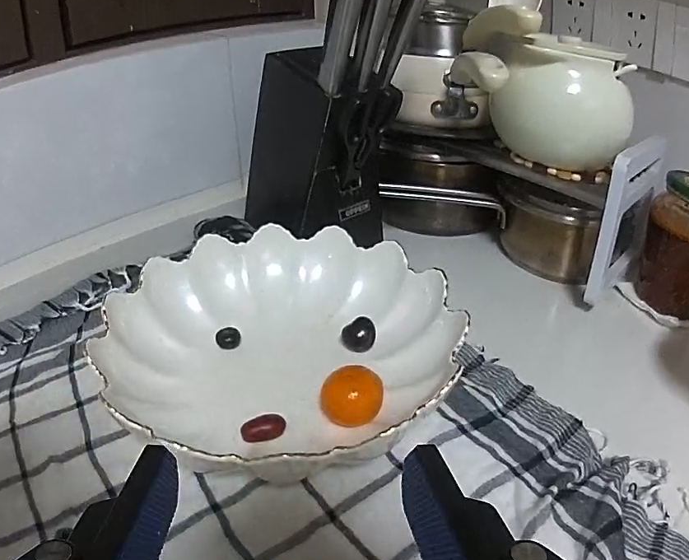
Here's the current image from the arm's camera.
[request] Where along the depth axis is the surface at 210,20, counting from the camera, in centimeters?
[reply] Approx. 57.8 cm
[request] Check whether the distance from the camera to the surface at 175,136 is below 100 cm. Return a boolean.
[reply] True
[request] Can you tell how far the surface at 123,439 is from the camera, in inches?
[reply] Approx. 13.6 in
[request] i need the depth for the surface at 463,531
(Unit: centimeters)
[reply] Approx. 8.2 cm
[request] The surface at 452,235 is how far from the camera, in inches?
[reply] Approx. 24.9 in
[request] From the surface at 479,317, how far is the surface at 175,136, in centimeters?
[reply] Approx. 38.9 cm
